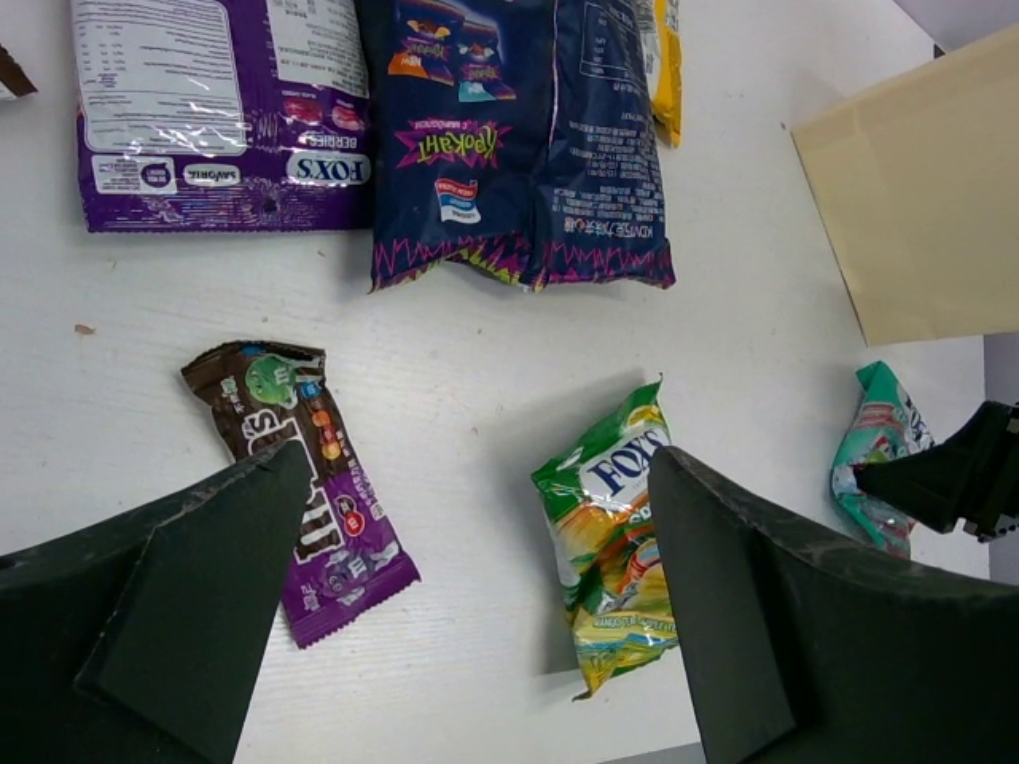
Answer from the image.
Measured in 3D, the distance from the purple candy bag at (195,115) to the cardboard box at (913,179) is 0.487 m.
